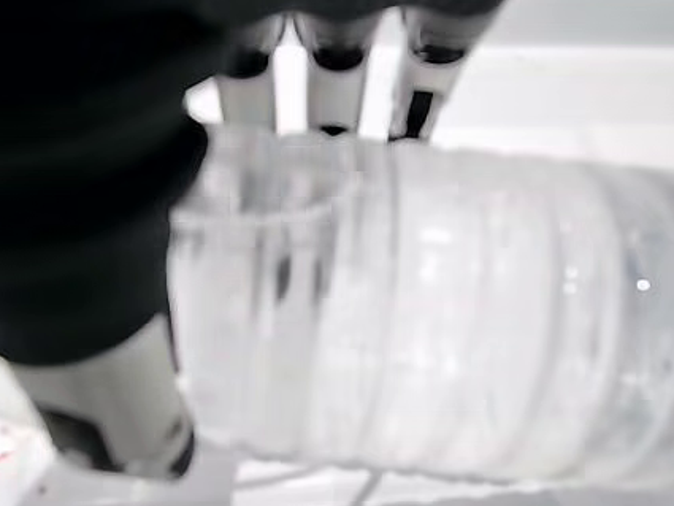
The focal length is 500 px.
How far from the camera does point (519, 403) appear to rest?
95 mm

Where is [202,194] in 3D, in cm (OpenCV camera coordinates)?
(-2.4, -1.0, 8.6)

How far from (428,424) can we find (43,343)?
0.069 metres

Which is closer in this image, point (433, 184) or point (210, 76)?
point (210, 76)

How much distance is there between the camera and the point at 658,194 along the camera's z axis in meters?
0.104

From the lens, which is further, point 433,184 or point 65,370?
point 433,184

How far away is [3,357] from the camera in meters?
0.062

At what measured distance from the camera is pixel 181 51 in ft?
0.164

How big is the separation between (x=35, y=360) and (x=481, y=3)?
0.087 metres

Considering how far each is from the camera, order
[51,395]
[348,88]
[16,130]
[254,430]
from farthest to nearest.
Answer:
[348,88]
[254,430]
[51,395]
[16,130]

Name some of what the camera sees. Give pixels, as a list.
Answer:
- bottle (471, 319)

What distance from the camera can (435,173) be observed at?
0.320 feet

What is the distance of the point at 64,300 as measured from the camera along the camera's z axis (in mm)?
56

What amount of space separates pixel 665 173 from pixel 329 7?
7.4 cm

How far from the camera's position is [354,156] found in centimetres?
9.6

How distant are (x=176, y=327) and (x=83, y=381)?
2.1 centimetres

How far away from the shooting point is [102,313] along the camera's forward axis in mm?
60

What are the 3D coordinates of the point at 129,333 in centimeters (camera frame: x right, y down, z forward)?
(-2.8, 1.1, 6.5)
